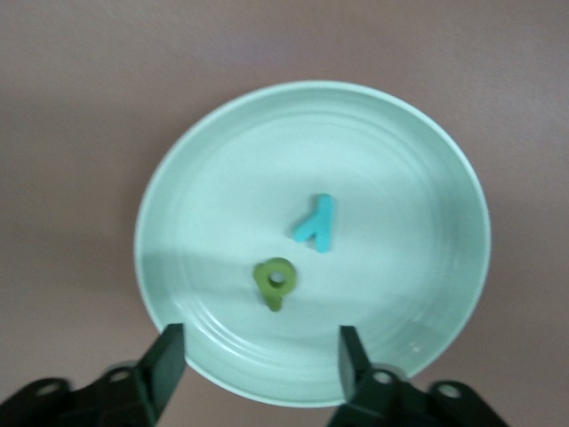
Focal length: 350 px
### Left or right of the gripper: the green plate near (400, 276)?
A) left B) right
B

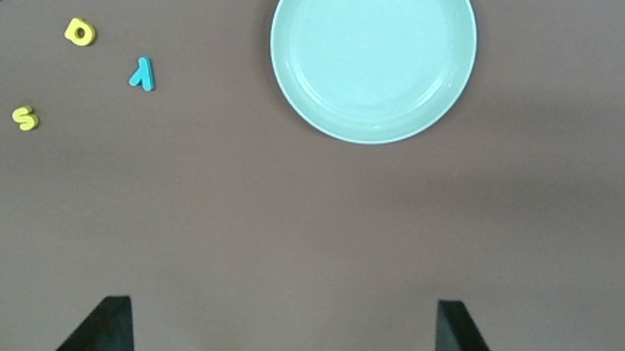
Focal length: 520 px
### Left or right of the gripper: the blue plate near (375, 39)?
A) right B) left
A

